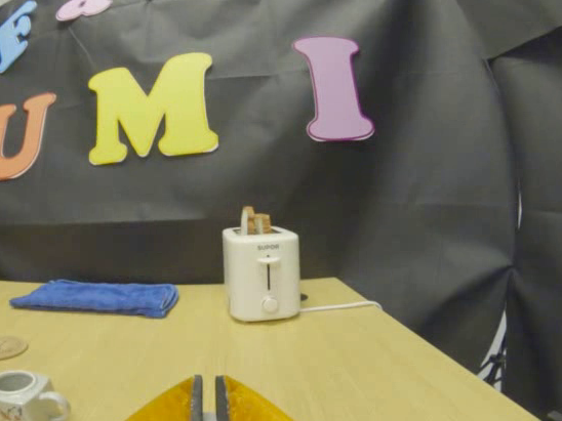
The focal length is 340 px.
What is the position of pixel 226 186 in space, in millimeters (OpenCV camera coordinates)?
(-132, -68, 822)

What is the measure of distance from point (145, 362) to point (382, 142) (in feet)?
2.385

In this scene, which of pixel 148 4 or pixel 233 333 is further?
pixel 148 4

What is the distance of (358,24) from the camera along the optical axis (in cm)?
77.8

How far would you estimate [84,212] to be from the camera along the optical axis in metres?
0.837

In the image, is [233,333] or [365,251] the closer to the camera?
[233,333]

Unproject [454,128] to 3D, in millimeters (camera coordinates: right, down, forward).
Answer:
(454, -249, 766)

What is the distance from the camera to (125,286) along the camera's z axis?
716 millimetres

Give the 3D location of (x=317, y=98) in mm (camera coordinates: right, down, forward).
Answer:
(100, -309, 785)

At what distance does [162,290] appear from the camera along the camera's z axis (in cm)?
71.0

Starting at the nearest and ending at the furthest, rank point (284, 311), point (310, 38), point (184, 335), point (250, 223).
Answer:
point (184, 335) → point (284, 311) → point (250, 223) → point (310, 38)

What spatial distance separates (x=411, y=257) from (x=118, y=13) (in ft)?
3.997

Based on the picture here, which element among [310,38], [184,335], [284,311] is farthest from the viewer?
[310,38]

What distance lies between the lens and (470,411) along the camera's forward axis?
9.50 inches

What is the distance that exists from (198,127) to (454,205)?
67.8 cm

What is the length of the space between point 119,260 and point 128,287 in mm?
154

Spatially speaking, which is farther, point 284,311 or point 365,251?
point 365,251

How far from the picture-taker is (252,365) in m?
0.395

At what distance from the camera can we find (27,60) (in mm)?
880

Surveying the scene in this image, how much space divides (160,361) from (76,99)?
0.912 meters

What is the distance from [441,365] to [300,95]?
703mm

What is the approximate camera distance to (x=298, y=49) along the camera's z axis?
786 millimetres

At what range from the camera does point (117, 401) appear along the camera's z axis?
0.904 feet
